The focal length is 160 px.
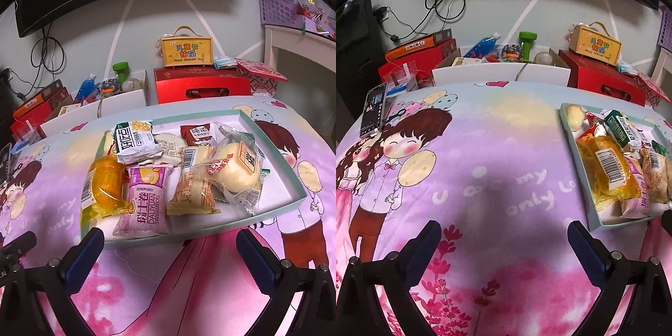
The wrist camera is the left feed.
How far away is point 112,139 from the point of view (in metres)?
0.28

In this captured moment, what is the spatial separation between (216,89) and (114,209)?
49.3 centimetres

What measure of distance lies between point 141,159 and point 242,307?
0.22 meters

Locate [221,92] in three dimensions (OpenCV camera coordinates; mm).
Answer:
(178, -260, 475)

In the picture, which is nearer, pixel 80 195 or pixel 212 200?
pixel 212 200

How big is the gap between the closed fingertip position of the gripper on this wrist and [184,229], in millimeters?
61

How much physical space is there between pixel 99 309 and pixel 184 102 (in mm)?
478

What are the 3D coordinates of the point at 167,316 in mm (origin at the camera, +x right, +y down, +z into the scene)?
(-1, 152, 111)

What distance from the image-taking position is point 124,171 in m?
0.20

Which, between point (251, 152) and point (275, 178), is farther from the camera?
point (275, 178)

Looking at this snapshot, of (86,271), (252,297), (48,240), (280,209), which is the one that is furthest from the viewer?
(48,240)

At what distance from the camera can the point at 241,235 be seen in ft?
0.30

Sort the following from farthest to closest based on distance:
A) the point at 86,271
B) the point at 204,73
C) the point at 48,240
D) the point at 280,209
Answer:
1. the point at 204,73
2. the point at 48,240
3. the point at 280,209
4. the point at 86,271

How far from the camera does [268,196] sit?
0.613 feet

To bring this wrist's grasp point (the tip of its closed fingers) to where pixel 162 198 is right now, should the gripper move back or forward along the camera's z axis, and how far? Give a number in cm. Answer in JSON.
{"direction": "forward", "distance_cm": 5.7}

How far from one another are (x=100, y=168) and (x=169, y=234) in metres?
0.12

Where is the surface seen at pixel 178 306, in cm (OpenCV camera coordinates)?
(1.1, 14.2, 11.8)

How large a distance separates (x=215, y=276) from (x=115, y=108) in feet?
1.61

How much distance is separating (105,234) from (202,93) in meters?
0.48

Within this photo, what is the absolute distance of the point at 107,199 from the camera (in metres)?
0.16

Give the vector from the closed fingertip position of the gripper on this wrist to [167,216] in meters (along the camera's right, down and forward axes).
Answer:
(-0.002, 0.013, 0.067)

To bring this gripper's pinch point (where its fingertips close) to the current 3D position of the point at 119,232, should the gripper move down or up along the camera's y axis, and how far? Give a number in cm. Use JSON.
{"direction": "down", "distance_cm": 2.4}

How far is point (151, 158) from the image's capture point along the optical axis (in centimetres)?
21.9

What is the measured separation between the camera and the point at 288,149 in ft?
0.77

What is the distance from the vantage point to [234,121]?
0.32m

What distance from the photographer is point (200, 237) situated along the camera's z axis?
0.559 ft

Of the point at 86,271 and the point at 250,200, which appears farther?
the point at 250,200
